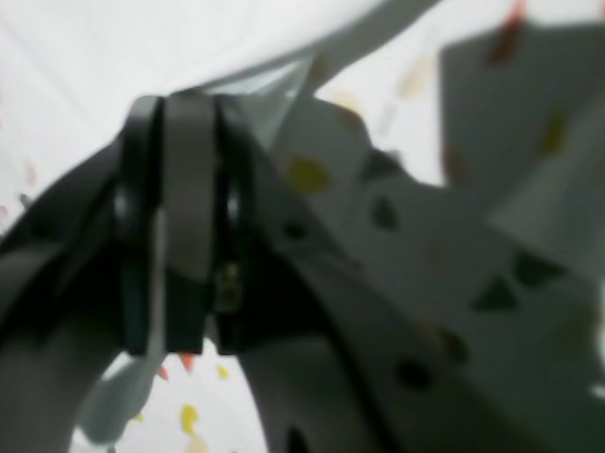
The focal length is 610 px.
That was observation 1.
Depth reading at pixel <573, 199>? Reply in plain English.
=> Seen from the camera, pixel <573, 199> lies at a depth of 127 millimetres.
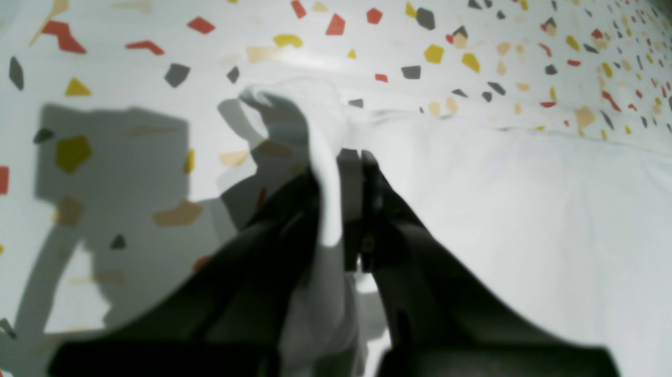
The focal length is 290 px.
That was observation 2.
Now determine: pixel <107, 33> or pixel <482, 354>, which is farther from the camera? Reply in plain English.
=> Of pixel <107, 33> and pixel <482, 354>, the one sitting further away is pixel <107, 33>.
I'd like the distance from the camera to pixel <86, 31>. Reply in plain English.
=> The camera is separated from pixel <86, 31> by 121 millimetres.
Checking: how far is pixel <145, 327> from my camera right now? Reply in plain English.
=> Relative to the camera, pixel <145, 327> sits at a depth of 49 millimetres.
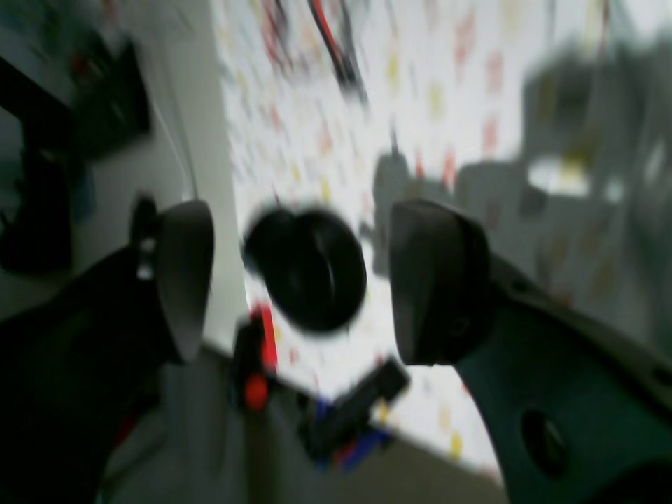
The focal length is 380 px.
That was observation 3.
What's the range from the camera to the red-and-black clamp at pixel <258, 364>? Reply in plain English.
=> In this image, the depth of the red-and-black clamp at pixel <258, 364> is roughly 349 millimetres.
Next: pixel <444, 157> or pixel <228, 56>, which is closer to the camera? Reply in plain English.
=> Between pixel <444, 157> and pixel <228, 56>, the one closer to the camera is pixel <444, 157>.
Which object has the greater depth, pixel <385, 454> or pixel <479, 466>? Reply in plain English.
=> Of pixel <385, 454> and pixel <479, 466>, the more distant from the viewpoint is pixel <385, 454>.
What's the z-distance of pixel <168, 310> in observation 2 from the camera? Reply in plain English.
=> From where the picture was taken, pixel <168, 310> in observation 2 is about 53 millimetres away.
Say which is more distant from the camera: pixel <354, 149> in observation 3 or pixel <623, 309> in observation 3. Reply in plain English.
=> Checking pixel <354, 149> in observation 3 against pixel <623, 309> in observation 3, the farther from the camera turns out to be pixel <354, 149> in observation 3.
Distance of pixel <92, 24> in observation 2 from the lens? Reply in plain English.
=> The distance from the camera to pixel <92, 24> in observation 2 is 122 millimetres.
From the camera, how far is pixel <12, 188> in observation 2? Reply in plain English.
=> Measured from the camera, pixel <12, 188> in observation 2 is 101 millimetres away.
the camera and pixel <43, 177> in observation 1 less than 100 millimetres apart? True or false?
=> False
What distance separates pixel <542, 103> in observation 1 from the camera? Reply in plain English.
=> Pixel <542, 103> in observation 1 lies at roughly 125 millimetres from the camera.
